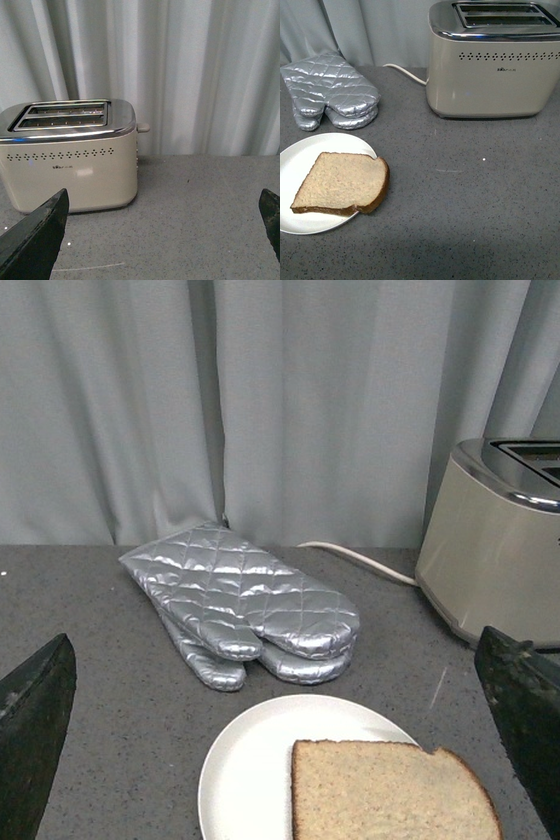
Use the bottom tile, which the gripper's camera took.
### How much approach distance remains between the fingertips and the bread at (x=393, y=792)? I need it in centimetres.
14.0 cm

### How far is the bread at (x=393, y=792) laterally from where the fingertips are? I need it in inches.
4.5 in right

